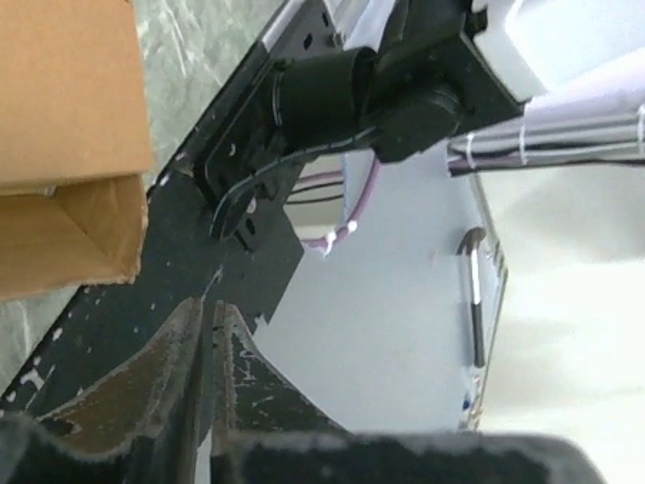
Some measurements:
- Need depth of the spot at 505,219 from the camera.
- 40.2 in or so.
- Give me the range from the camera to the spot at 465,17.
- Maybe 11.6 in.
- Estimate depth: the spot at 72,203.
- Roughly 9.4 in.
